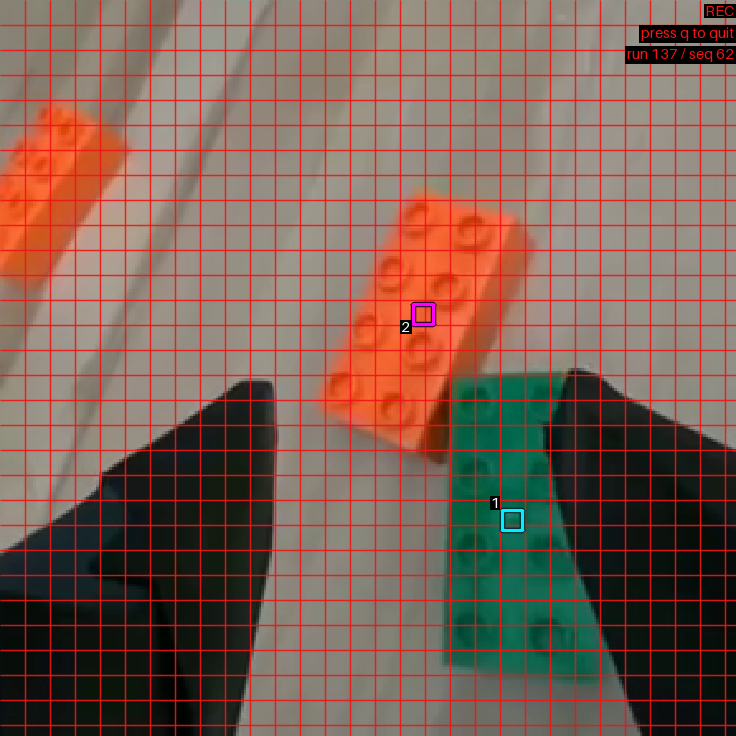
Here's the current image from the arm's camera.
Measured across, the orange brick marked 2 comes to 3cm.
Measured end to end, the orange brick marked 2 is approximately 6cm.
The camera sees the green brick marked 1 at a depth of 18cm.
